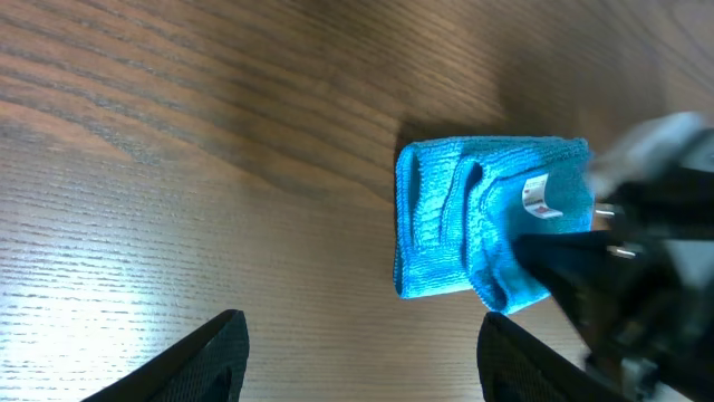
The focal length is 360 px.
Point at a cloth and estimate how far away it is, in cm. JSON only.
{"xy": [462, 174], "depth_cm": 22.9}
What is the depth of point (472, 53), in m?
0.259
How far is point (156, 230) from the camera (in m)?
0.190
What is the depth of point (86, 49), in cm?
16.9
